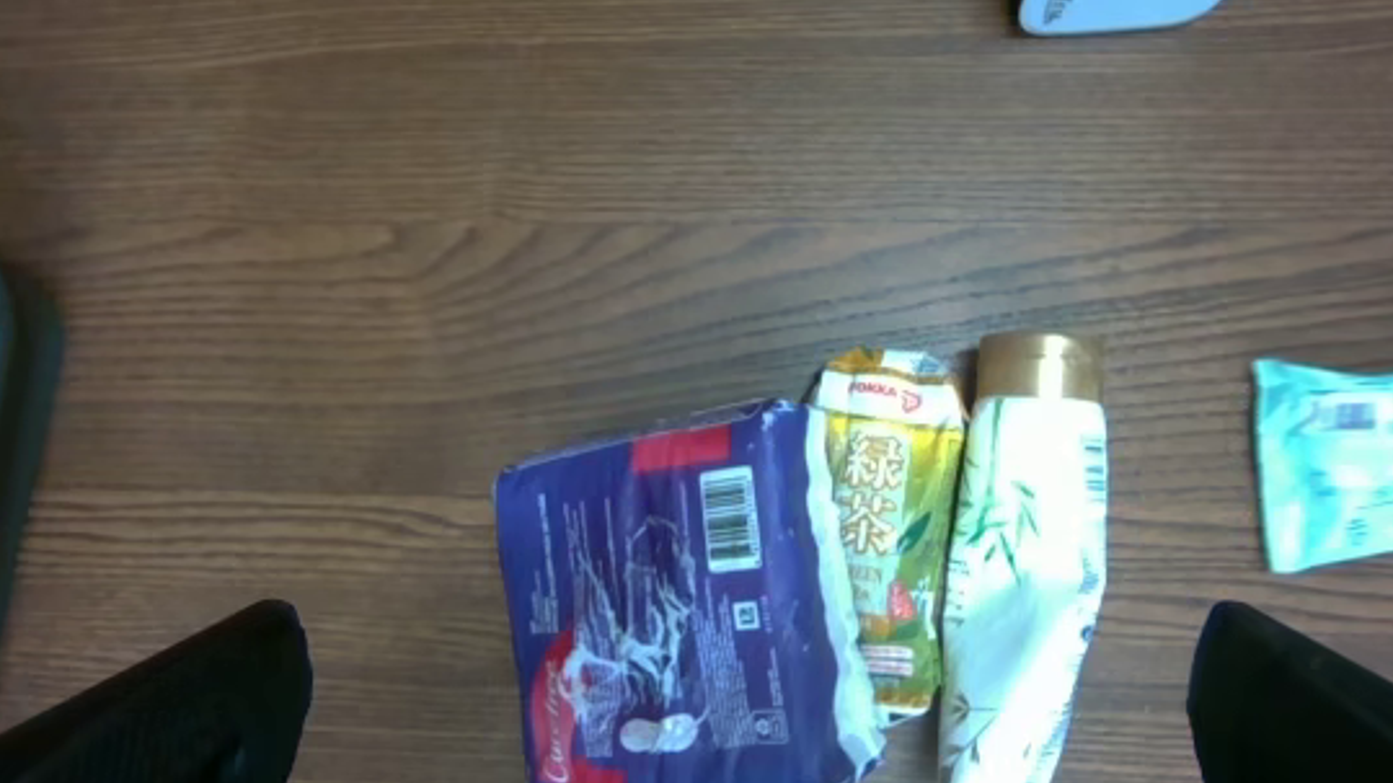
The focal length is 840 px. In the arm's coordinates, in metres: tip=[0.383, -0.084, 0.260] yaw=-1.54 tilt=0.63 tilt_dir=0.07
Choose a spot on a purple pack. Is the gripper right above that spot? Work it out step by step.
Purple pack: pixel (678, 611)
Spot straight below the gripper: (747, 553)
Error right in the picture ≈ -0.023 m
Error up in the picture ≈ -0.018 m
Picture right, in the arm's axes = (cos(yaw), sin(yaw)) = (cos(-1.54), sin(-1.54)) = (0.031, -1.000)
Picture up, in the arm's axes = (-sin(yaw), cos(yaw)) = (1.000, 0.031)
Move = error right · picture right + error up · picture up = -0.023 · (0.031, -1.000) + (-0.018) · (1.000, 0.031) = (-0.019, 0.022) m
Target = tip + move = (0.383, -0.084) + (-0.019, 0.022) = (0.364, -0.062) m
Distance to move = √((-0.019)² + 0.022²) = 0.029 m
Lined up (within 0.02 m)? 0.029 ≥ 0.02, so no
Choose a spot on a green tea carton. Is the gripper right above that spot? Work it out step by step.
Green tea carton: pixel (887, 531)
Spot straight below the gripper: (747, 553)
Error right in the picture ≈ 0.051 m
Error up in the picture ≈ 0.006 m
Picture right, in the arm's axes = (cos(yaw), sin(yaw)) = (cos(-1.54), sin(-1.54)) = (0.031, -1.000)
Picture up, in the arm's axes = (-sin(yaw), cos(yaw)) = (1.000, 0.031)
Move = error right · picture right + error up · picture up = 0.051 · (0.031, -1.000) + 0.006 · (1.000, 0.031) = (0.008, -0.051) m
Target = tip + move = (0.383, -0.084) + (0.008, -0.051) = (0.391, -0.135) m
Distance to move = √(0.008² + (-0.051)²) = 0.052 m
Lined up (within 0.02 m)? 0.052 ≥ 0.02, so no
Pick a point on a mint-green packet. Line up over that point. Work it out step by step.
Mint-green packet: pixel (1389, 456)
Spot straight below the gripper: (747, 553)
Error right in the picture ≈ 0.265 m
Error up in the picture ≈ 0.036 m
Picture right, in the arm's axes = (cos(yaw), sin(yaw)) = (cos(-1.54), sin(-1.54)) = (0.031, -1.000)
Picture up, in the arm's axes = (-sin(yaw), cos(yaw)) = (1.000, 0.031)
Move = error right · picture right + error up · picture up = 0.265 · (0.031, -1.000) + 0.036 · (1.000, 0.031) = (0.044, -0.264) m
Target = tip + move = (0.383, -0.084) + (0.044, -0.264) = (0.427, -0.348) m
Distance to move = √(0.044² + (-0.264)²) = 0.268 m
Lined up already (within 0.02 m)? 0.268 ≥ 0.02, so no
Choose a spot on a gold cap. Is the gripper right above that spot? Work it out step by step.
Gold cap: pixel (1037, 368)
Spot straight below the gripper: (747, 553)
Error right in the picture ≈ 0.109 m
Error up in the picture ≈ 0.067 m
Picture right, in the arm's axes = (cos(yaw), sin(yaw)) = (cos(-1.54), sin(-1.54)) = (0.031, -1.000)
Picture up, in the arm's axes = (-sin(yaw), cos(yaw)) = (1.000, 0.031)
Move = error right · picture right + error up · picture up = 0.109 · (0.031, -1.000) + 0.067 · (1.000, 0.031) = (0.070, -0.107) m
Target = tip + move = (0.383, -0.084) + (0.070, -0.107) = (0.453, -0.191) m
Distance to move = √(0.070² + (-0.107)²) = 0.128 m
Lined up (within 0.02 m)? 0.128 ≥ 0.02, so no
